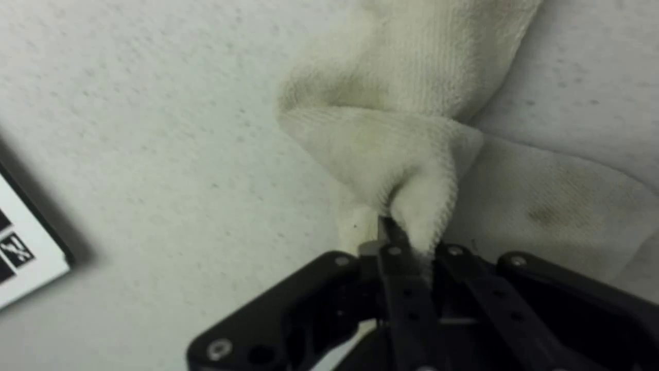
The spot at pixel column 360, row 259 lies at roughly 13.0 cm from the camera.
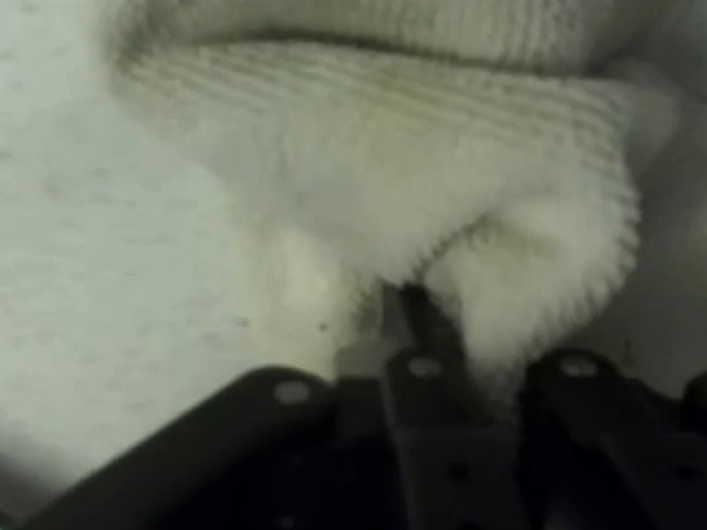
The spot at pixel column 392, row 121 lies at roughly 14.5 cm from the camera.
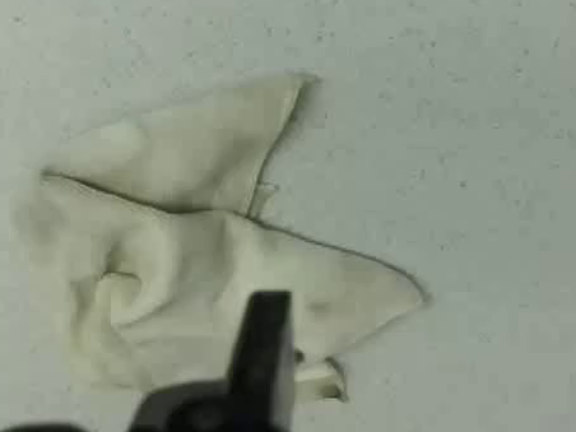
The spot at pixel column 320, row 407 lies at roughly 57.7 cm from the camera.
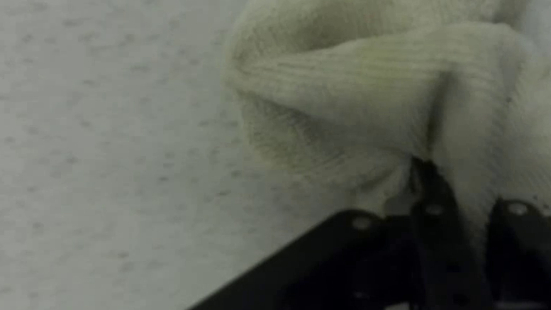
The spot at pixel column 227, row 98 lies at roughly 17.6 cm from the camera.
